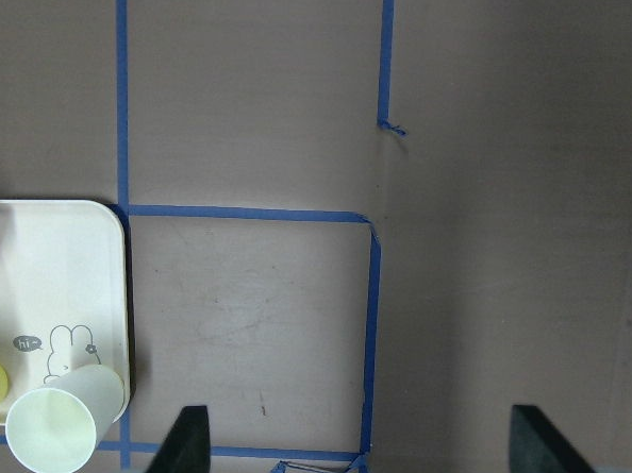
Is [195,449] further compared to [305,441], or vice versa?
[305,441]

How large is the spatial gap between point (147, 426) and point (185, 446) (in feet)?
1.40

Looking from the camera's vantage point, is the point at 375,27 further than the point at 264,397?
No

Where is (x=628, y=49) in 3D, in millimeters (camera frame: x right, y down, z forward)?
(280, -168, 436)

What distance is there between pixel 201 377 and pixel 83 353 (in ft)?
0.39

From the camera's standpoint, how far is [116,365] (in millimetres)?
490

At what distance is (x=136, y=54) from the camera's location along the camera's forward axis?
455 mm

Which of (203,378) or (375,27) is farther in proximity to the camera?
(203,378)

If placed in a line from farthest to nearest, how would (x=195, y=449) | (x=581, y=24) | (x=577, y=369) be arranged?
(x=577, y=369) → (x=581, y=24) → (x=195, y=449)

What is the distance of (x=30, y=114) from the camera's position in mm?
466

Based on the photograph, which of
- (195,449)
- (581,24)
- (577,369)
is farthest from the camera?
(577,369)

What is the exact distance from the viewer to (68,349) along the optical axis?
1.610 feet

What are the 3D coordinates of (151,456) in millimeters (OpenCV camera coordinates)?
(-167, 223, 503)

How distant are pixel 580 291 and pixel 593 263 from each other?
0.03 m

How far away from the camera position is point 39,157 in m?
0.47

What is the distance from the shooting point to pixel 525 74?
1.451ft

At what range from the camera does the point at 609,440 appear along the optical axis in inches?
18.88

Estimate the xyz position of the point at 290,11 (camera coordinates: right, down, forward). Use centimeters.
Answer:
(-2.2, -20.3, 44.5)

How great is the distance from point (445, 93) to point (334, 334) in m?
0.25

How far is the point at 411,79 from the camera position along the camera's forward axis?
447mm

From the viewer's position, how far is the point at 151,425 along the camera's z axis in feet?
1.64

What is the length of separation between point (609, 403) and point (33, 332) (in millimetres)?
569

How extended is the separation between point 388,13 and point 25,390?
507 mm
